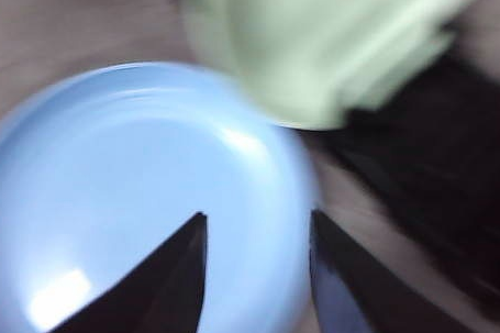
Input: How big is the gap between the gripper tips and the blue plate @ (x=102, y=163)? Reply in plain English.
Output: Close to 20.0 cm.
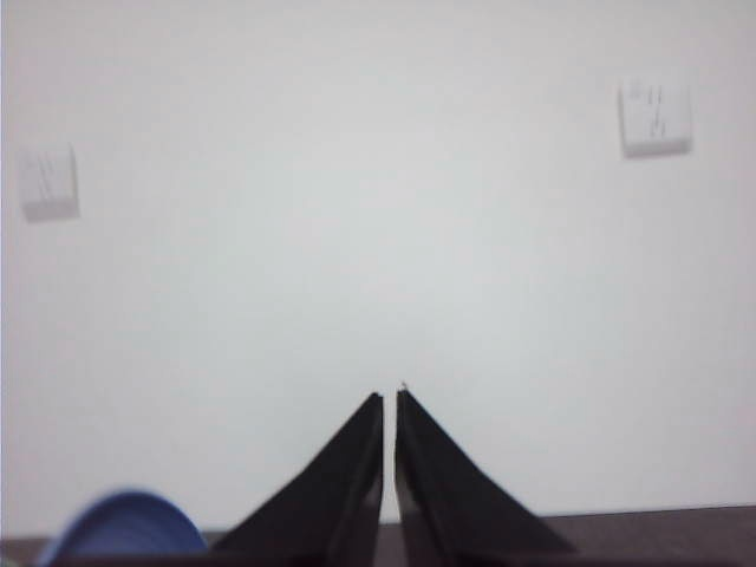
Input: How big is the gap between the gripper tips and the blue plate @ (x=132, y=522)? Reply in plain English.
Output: Close to 32.6 cm.
